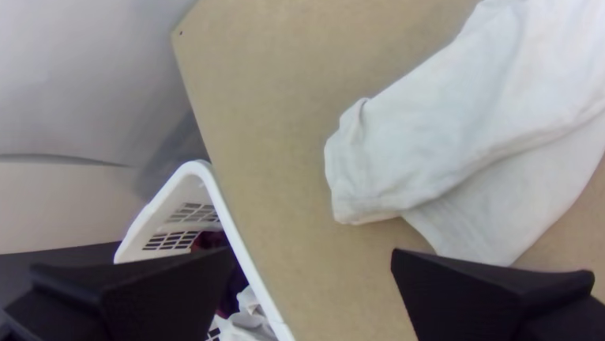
Given the point at 504,164 and the white basket located at 228,220, the farther one from the lens is the white basket located at 228,220.
Measured in 3D, the distance from the white basket located at 228,220 to the point at 428,96 is 23 cm.
The z-distance from the camera to the point at 436,211 is 16 cm.
In camera coordinates, the point at 358,292 has a depth of 21 cm.
